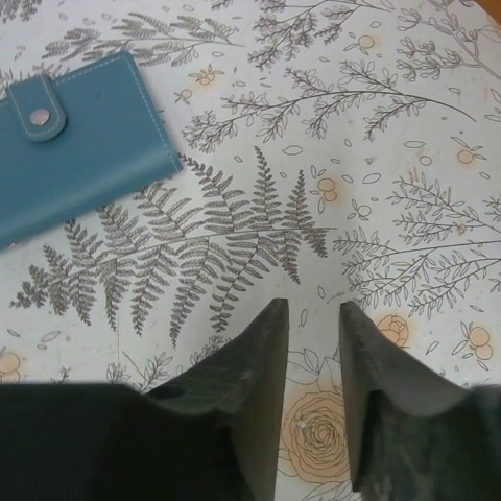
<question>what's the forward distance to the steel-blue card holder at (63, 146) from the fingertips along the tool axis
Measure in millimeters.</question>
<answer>98</answer>
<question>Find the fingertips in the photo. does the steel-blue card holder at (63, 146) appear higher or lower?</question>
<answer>higher</answer>
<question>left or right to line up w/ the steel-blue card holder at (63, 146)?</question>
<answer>left</answer>
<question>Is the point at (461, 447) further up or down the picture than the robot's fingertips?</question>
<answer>down</answer>
